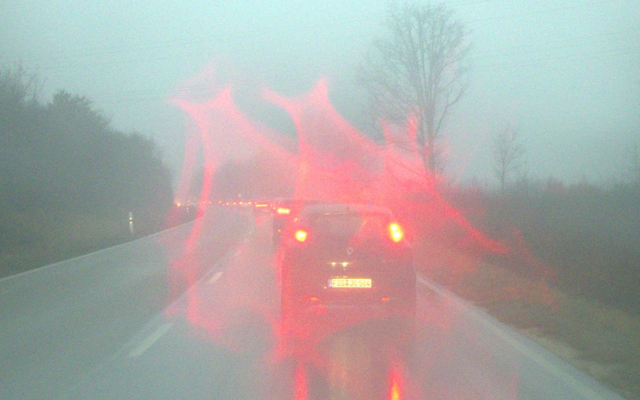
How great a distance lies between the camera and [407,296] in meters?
16.8

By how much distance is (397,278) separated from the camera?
16732mm

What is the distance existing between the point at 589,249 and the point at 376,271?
20.6 metres

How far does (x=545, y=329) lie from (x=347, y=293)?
239cm

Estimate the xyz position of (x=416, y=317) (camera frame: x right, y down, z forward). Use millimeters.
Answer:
(1106, 1335, 16622)

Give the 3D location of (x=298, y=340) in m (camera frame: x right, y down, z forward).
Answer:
(-0.25, 1.60, 16.66)

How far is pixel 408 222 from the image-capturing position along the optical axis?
16.8 metres

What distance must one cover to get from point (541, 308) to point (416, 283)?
10.0 feet

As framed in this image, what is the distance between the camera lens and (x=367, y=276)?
16.8 metres

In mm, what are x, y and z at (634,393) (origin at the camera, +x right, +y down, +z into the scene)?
(2544, 1557, 11685)

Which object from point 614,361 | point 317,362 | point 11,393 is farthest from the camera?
point 317,362

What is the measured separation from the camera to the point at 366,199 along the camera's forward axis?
1688 centimetres

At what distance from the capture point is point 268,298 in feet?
54.5

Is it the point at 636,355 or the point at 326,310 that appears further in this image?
the point at 326,310

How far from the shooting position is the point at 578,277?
3655 cm

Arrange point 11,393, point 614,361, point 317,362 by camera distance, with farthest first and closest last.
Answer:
point 317,362 > point 614,361 > point 11,393

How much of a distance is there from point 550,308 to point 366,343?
3.65 meters

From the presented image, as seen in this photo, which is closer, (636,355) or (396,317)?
(636,355)

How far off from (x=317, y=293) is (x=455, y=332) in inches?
64.9

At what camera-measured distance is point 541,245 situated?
43.5 metres

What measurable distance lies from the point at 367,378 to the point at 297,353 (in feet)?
2.80

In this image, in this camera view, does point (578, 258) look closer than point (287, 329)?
No

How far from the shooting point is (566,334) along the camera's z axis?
16.0 m
